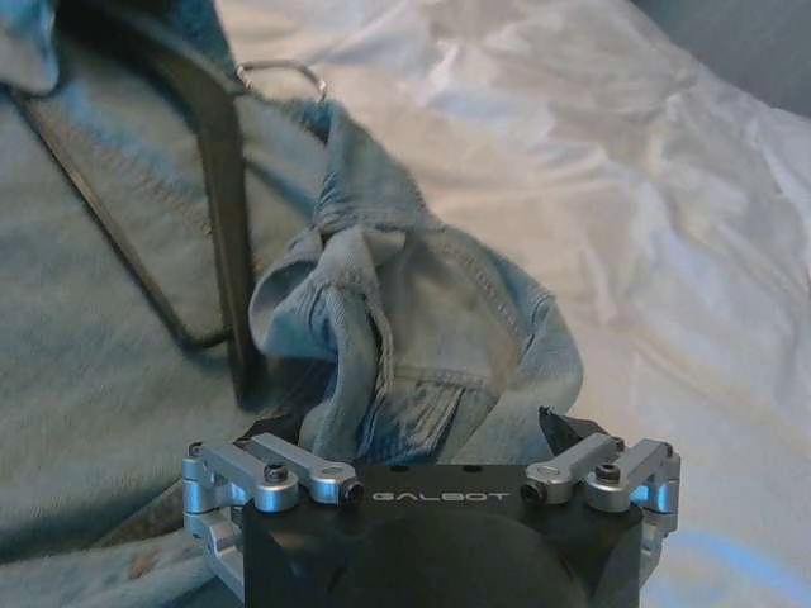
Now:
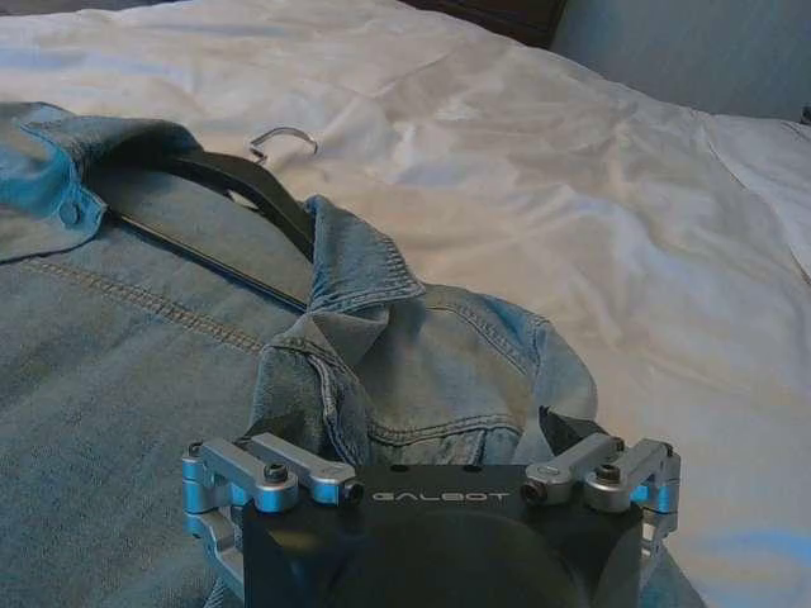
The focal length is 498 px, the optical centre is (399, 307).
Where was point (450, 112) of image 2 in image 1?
[500, 40]
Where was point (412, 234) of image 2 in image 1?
[428, 166]
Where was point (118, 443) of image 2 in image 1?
[79, 319]
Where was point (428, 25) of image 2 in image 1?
out of view
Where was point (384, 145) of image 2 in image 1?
[422, 61]
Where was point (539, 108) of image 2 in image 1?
[594, 58]
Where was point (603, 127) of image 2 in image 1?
[655, 95]
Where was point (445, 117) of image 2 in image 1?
[493, 45]
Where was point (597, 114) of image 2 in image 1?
[652, 79]
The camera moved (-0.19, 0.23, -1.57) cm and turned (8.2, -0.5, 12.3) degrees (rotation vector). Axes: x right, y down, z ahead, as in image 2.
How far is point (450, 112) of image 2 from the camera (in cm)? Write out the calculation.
In image 1: (500, 40)
Lens distortion: small
Without the rotation = (500, 40) rotated by (-8.2, 0.5, -12.3) degrees = (450, 111)
Parallax in y = 111 - 112 = -1 px, too small to triangulate
Depth by eye ~ 75.7 cm
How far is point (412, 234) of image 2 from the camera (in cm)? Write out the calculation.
In image 1: (428, 166)
Lens distortion: small
Without the rotation = (428, 166) rotated by (-8.2, 0.5, -12.3) degrees = (409, 237)
Parallax in x = 409 - 412 = -3 px, too small to triangulate
Depth by eye ~ 49.4 cm
